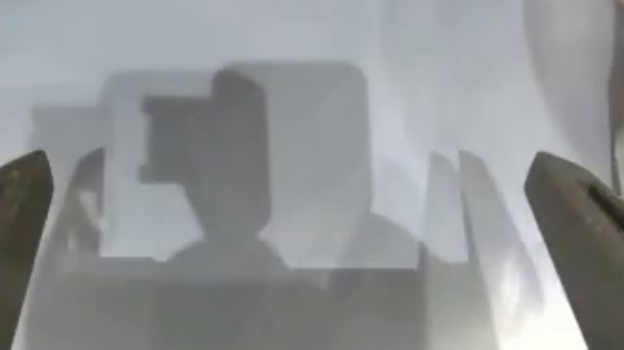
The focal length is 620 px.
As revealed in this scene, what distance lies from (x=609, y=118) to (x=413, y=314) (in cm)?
8.2

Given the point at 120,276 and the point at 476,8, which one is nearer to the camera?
the point at 120,276

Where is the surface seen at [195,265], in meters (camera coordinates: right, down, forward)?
(-0.031, 0.024, 0.162)

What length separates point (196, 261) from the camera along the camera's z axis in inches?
6.38

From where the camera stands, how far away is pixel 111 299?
0.512 ft

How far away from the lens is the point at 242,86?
180mm

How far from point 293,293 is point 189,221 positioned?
3.4 centimetres

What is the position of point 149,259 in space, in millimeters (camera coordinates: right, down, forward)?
(-43, 23, 161)

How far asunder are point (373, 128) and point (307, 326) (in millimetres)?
59

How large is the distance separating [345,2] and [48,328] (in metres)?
0.126

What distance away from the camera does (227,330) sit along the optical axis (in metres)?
0.157

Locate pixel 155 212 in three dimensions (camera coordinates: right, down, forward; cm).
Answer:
(-4.2, 1.0, 16.5)

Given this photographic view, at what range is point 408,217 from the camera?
17.2 centimetres

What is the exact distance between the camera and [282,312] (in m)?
0.160

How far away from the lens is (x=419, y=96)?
18.4 cm

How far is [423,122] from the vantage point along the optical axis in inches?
7.16

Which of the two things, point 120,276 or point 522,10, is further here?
point 522,10

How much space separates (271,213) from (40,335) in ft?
0.222

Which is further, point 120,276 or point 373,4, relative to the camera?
point 373,4

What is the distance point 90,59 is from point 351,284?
0.099 meters

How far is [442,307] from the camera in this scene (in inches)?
6.48
